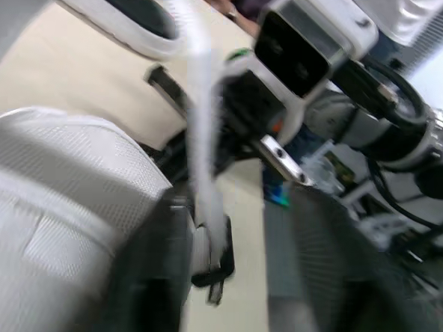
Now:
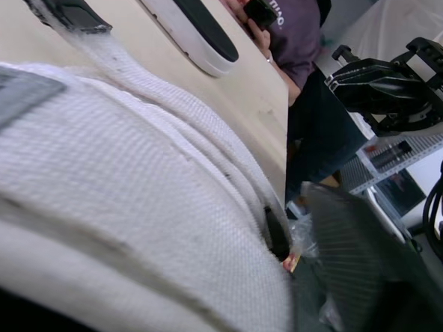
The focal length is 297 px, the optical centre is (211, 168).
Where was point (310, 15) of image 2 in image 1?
out of view
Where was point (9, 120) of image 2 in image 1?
out of view
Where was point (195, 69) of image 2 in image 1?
[140, 58]
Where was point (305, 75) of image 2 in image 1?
hidden
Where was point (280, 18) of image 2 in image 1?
out of view
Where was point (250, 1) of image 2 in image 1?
out of view
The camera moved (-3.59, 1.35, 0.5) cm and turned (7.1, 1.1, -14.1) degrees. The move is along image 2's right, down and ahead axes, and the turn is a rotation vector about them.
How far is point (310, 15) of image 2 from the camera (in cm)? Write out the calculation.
Same point in image 1: out of view, so can't triangulate
Depth by eye ≈ 98.9 cm
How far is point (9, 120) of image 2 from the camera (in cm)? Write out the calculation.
Same point in image 1: out of view, so can't triangulate
Depth by eye ≈ 6.5 cm
